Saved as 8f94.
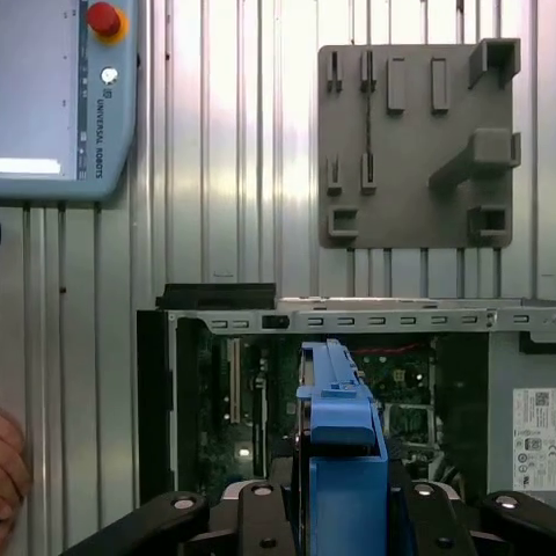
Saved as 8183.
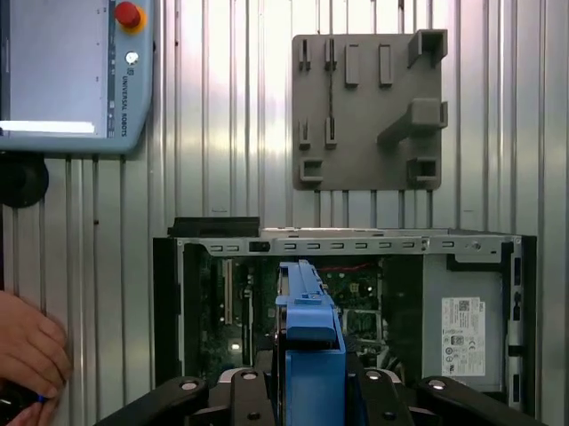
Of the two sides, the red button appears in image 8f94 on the left.
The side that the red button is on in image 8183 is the left.
